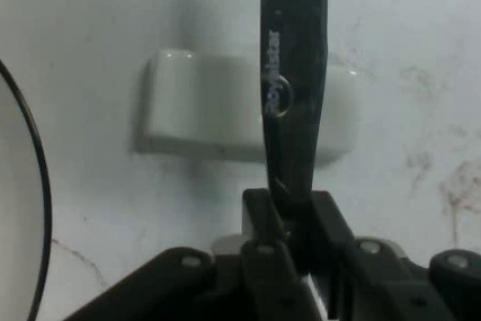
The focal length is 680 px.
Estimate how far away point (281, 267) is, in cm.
12.6
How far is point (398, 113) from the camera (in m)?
0.246
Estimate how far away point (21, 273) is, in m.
0.231
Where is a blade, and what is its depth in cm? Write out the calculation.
Position in the image: (293, 5)
Edges: (261, 19), (326, 19)
Span in pixels = 326 − 261 = 65 px
Real span ≈ 1.6 cm
Distance from the camera = focal length × real span / span in pixels = 680 × 1.6 / 65 = 16.7 cm
